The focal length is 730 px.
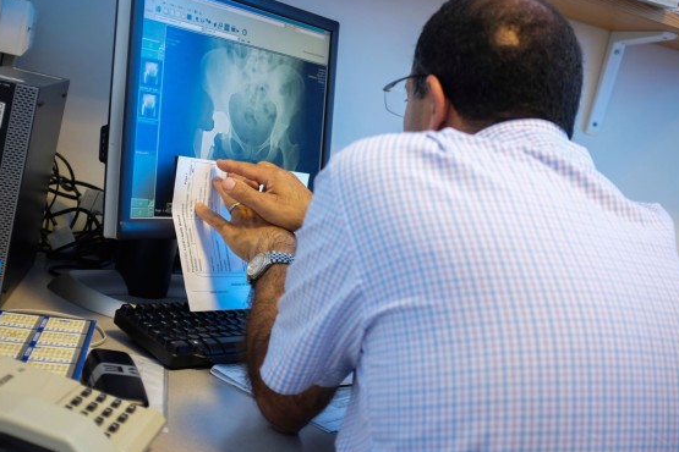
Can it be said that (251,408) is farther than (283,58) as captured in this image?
No

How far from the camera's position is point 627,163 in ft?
6.34

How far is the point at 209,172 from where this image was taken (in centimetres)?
111

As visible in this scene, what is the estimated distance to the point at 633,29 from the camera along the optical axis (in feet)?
5.67

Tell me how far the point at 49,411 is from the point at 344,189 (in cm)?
33

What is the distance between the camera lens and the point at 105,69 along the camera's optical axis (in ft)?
4.48

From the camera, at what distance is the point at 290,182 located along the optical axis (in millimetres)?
1086

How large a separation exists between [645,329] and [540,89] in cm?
29

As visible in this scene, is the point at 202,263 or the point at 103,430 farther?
the point at 202,263

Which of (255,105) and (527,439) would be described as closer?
(527,439)

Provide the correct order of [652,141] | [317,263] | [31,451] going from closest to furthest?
1. [31,451]
2. [317,263]
3. [652,141]

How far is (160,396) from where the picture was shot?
82cm

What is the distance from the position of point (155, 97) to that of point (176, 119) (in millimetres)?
48

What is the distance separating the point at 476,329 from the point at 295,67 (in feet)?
2.57

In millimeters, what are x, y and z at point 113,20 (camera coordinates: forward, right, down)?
(1365, -424, -386)

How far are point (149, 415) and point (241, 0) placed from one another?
0.72 metres

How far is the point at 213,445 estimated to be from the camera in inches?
29.8

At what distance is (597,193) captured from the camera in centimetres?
74

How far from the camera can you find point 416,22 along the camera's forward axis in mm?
1632

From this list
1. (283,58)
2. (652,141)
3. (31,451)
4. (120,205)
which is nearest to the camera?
(31,451)

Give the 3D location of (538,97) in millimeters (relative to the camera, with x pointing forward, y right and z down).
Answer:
(810, 219, -142)

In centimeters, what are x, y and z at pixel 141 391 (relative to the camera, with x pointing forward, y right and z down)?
(77, -21, 18)

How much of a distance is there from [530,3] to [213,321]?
59cm
